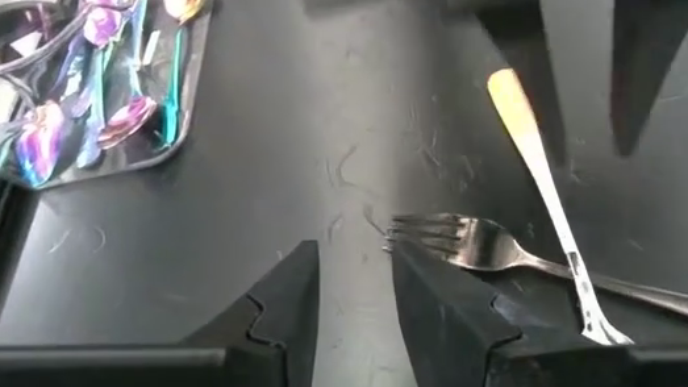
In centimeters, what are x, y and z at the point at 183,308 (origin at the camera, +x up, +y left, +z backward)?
(-6.1, 8.6, -22.3)

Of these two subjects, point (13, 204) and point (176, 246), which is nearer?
point (176, 246)

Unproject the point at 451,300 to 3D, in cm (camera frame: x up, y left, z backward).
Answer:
(-1.8, -1.8, -7.3)

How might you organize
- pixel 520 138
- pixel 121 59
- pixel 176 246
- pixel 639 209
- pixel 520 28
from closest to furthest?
pixel 520 28
pixel 639 209
pixel 520 138
pixel 176 246
pixel 121 59

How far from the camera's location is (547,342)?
6.0 centimetres

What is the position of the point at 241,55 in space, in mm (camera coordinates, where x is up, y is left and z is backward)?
(102, 76, -309)

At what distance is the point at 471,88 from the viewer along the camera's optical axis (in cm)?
24.3

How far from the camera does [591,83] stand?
22.6cm

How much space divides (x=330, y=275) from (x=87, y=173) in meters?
0.200

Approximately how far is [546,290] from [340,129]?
13.6 centimetres

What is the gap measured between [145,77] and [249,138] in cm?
11.6

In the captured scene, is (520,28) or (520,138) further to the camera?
(520,138)

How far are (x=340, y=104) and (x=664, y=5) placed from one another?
164 millimetres

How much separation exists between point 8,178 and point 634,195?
384 millimetres

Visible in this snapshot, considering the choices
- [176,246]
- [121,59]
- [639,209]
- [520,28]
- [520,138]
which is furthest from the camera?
[121,59]

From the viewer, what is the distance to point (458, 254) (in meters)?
0.200

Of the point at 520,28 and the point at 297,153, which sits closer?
the point at 520,28

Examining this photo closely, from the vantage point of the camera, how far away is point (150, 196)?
267 mm

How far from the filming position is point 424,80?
0.836ft

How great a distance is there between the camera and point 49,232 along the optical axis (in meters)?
0.275

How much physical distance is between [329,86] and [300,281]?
212 mm

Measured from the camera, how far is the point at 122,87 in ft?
1.030

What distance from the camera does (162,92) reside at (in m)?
0.299
